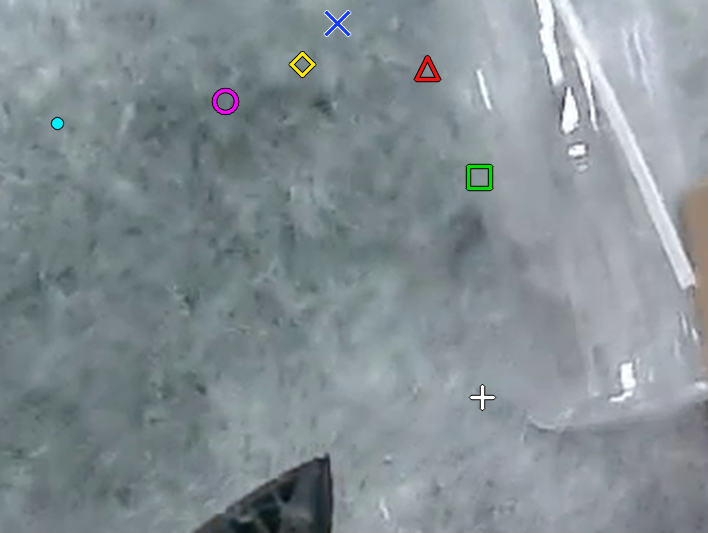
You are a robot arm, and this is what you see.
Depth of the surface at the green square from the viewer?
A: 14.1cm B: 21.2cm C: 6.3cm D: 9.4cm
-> B
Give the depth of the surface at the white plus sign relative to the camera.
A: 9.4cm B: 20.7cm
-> B
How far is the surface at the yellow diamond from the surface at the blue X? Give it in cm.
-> 1.2cm
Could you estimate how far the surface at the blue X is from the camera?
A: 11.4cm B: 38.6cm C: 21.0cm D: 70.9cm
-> C
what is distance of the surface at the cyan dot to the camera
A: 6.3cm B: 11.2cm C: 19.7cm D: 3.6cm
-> C
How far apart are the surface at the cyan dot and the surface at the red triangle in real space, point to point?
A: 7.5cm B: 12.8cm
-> A
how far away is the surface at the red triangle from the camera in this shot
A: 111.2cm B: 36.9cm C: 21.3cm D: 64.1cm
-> C
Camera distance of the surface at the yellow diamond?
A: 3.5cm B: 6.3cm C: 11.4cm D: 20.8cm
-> D
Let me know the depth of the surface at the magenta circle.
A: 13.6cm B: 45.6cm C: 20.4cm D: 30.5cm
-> C
